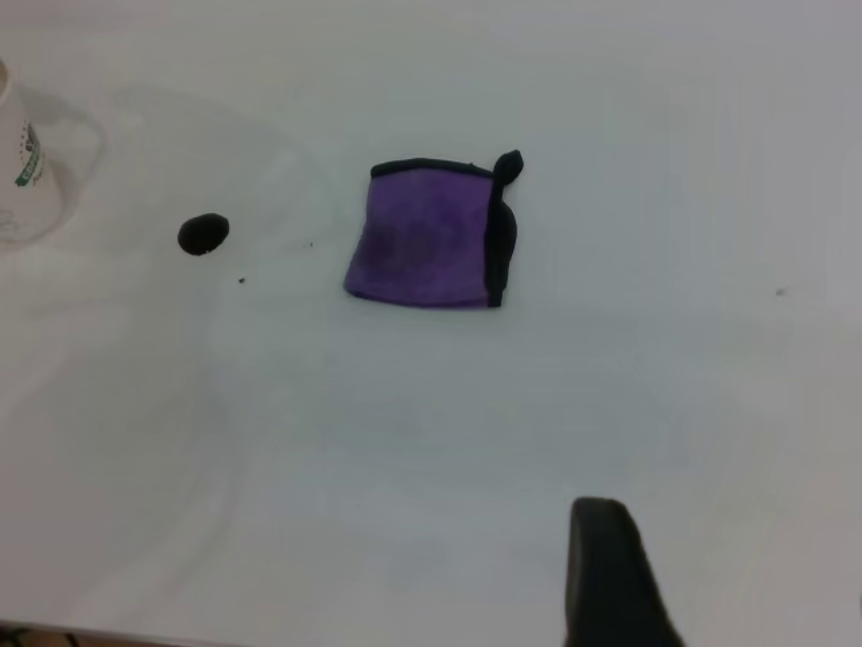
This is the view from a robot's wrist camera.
- check: width of the rag at pixel <424, 243> < 200 millimetres? Answer yes or no.
= Yes
- So how far away from us is the rag at pixel <424, 243> in this picture? Measure in millimeters. No need to be exact. Digits only.
= 587
